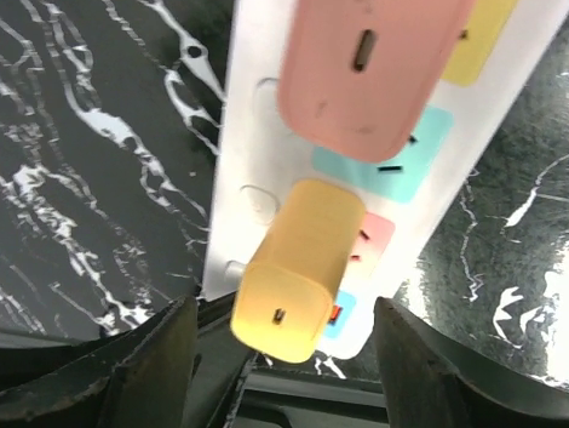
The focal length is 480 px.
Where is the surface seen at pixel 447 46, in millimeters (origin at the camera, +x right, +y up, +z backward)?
(27, 28, -80)

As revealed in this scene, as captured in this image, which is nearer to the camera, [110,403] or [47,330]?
[110,403]

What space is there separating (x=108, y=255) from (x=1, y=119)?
0.092 metres

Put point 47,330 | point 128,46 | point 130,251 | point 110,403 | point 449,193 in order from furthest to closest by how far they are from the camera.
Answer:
1. point 47,330
2. point 130,251
3. point 128,46
4. point 449,193
5. point 110,403

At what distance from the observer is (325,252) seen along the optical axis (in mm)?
136

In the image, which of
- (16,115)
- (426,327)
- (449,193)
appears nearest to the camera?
(426,327)

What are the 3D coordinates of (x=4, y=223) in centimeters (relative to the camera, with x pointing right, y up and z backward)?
(-18.1, -0.6, -30.5)

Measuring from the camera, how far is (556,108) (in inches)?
5.78

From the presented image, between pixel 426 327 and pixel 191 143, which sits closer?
pixel 426 327

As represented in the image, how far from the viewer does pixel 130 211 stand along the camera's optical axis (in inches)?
9.89

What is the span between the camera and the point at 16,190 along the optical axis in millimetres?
276

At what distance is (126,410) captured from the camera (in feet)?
0.278

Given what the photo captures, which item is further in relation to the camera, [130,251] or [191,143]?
[130,251]

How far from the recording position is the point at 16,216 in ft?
0.963

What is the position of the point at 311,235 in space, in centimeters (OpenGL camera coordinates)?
(0.8, -0.7, -13.9)

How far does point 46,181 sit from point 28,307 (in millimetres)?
163

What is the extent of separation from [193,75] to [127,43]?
0.028 metres

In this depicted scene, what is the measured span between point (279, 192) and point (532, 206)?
0.091 meters

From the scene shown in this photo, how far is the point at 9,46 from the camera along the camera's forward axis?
0.210 metres

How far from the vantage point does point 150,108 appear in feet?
0.667

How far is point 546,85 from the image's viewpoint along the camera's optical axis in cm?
14.4

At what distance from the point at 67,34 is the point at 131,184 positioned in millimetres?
72

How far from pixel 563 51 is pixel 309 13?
9.3 centimetres
